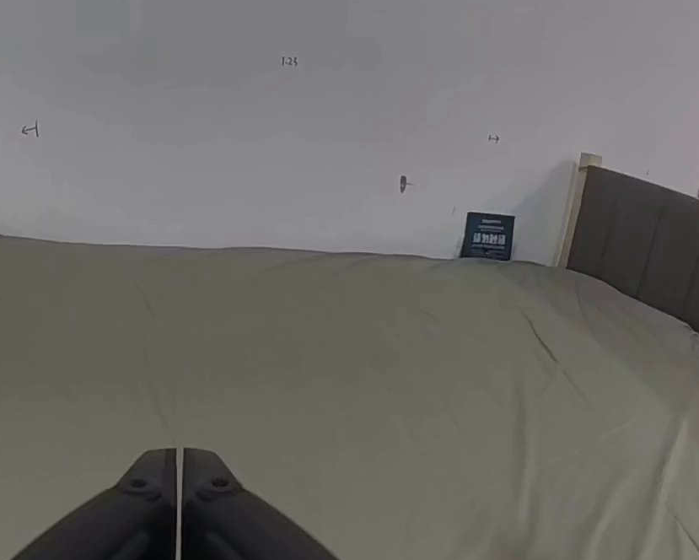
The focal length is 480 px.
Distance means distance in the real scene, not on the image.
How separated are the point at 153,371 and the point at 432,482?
368 mm

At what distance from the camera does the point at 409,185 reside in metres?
1.289

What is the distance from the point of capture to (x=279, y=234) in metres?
1.224

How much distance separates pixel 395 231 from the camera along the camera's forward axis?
4.330 ft

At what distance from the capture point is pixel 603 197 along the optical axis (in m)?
1.286

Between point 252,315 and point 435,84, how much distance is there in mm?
818

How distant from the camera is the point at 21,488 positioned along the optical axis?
0.340 meters

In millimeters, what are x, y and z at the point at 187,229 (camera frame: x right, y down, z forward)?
(-402, -127, 1148)

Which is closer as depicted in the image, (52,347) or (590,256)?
(52,347)

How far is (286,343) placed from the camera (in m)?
0.717

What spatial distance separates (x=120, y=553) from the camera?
0.064 metres

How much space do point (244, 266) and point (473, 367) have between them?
514 mm

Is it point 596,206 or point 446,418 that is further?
point 596,206

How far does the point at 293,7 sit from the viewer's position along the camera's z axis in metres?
1.039

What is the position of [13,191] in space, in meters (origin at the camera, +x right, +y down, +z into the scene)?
(-0.830, -0.224, 0.974)

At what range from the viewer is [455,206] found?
135.4 cm

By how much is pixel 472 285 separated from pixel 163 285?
69.2 cm

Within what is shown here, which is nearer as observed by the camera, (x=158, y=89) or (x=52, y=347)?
(x=52, y=347)

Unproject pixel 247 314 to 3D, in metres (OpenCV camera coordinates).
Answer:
(-0.167, 0.057, 0.783)

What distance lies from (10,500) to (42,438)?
0.091m

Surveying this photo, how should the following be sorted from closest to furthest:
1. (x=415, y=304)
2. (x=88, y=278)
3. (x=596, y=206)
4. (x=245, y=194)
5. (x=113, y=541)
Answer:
1. (x=113, y=541)
2. (x=88, y=278)
3. (x=415, y=304)
4. (x=245, y=194)
5. (x=596, y=206)

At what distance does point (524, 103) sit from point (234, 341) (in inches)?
43.24

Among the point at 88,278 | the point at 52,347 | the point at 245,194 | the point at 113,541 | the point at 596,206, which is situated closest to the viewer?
the point at 113,541
